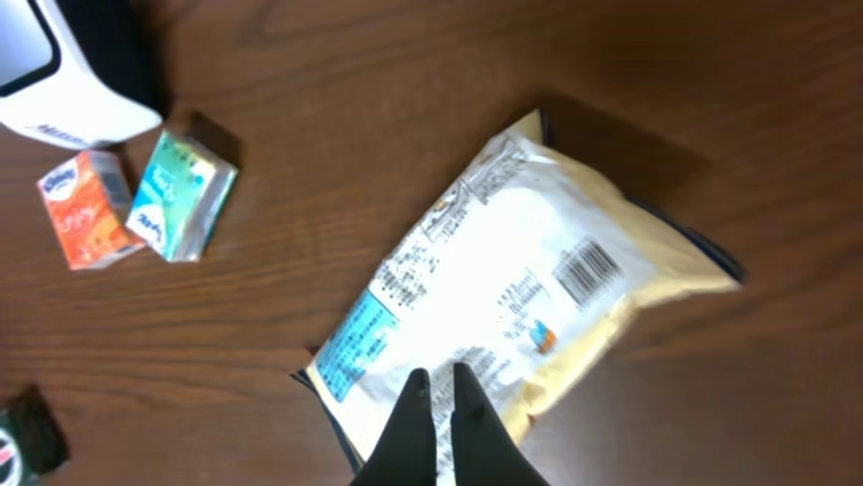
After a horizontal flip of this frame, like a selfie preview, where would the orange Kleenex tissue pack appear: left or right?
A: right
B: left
A
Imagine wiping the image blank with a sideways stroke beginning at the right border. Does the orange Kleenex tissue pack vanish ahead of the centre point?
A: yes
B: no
B
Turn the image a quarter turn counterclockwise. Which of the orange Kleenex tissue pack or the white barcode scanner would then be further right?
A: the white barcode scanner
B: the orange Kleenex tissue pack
B
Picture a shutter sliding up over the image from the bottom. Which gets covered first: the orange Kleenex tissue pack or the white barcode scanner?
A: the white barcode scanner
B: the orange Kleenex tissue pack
B
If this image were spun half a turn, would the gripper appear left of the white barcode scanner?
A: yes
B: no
A
